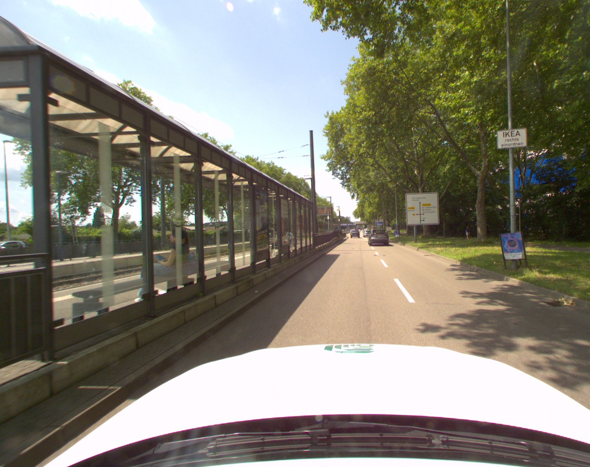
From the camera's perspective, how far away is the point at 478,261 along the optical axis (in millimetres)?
10863

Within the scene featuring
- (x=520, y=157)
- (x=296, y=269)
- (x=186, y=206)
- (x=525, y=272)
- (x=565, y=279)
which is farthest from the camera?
(x=186, y=206)

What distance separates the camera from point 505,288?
6938mm

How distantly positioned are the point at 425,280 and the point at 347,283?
230 centimetres

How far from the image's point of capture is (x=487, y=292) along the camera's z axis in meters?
6.54

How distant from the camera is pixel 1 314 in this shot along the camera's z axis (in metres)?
2.82

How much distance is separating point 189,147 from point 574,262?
12208mm

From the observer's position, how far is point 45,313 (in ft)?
10.5

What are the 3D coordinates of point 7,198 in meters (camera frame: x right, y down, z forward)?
(-24.14, -3.01, 30.81)

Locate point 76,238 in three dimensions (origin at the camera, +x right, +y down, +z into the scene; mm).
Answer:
(-24731, 489, 40333)

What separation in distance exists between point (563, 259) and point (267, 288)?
426 inches

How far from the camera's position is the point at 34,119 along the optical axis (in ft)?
10.6

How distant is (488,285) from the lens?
24.2 feet

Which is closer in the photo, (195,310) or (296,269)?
(195,310)

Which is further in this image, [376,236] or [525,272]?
[376,236]

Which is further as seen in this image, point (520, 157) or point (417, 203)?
point (520, 157)

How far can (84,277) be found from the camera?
14118mm

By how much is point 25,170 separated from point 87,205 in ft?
27.0

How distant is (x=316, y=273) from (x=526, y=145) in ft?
26.4

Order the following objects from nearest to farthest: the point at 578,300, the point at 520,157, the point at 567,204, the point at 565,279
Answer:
the point at 578,300, the point at 565,279, the point at 567,204, the point at 520,157

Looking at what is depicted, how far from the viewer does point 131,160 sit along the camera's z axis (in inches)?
251

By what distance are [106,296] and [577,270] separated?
34.3 feet

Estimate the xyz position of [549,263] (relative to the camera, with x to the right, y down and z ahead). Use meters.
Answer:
(8.62, 1.03, 9.10)
